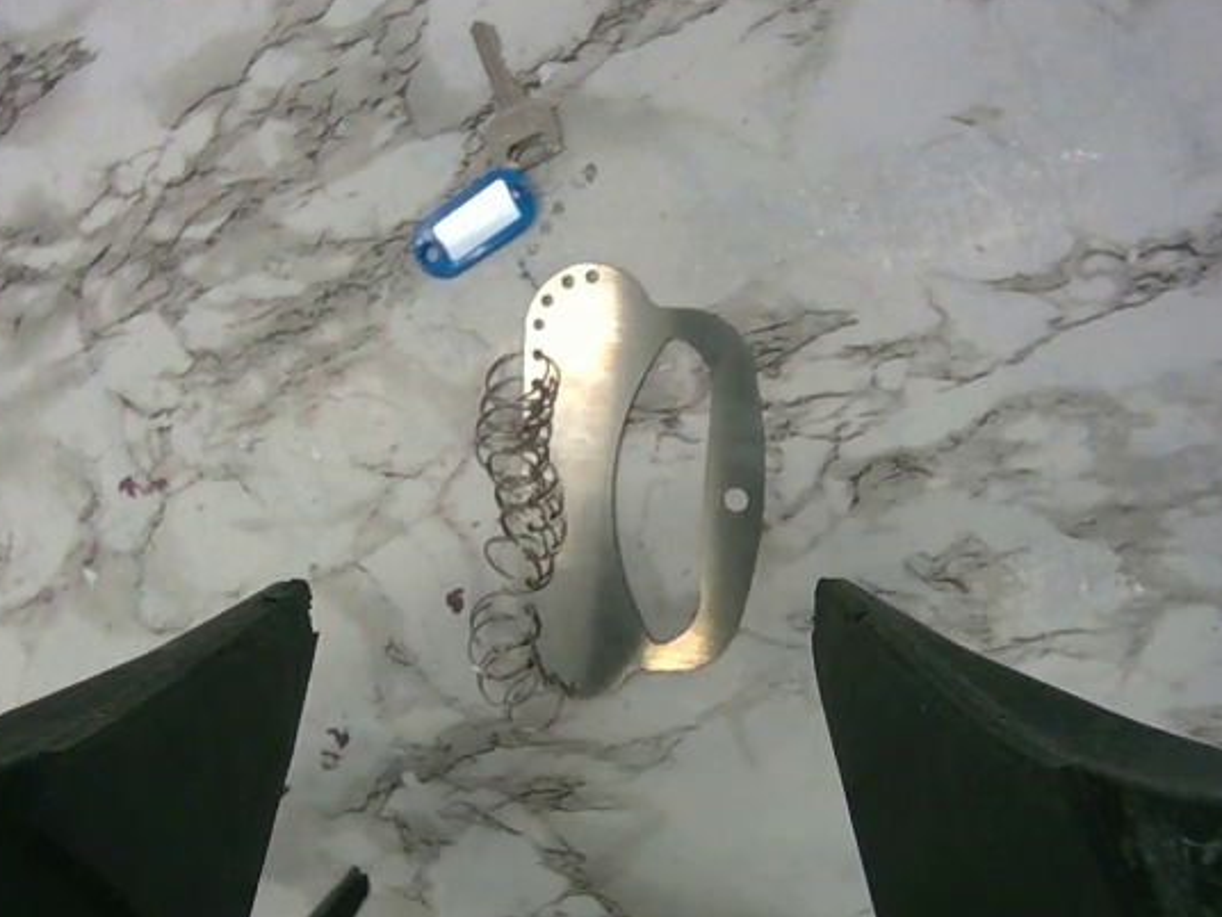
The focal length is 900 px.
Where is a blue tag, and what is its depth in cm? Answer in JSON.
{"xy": [491, 208], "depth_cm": 30.4}
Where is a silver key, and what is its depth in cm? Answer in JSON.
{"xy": [523, 133], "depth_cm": 30.1}
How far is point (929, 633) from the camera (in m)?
0.115
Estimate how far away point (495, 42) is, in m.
0.301
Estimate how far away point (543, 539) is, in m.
0.318
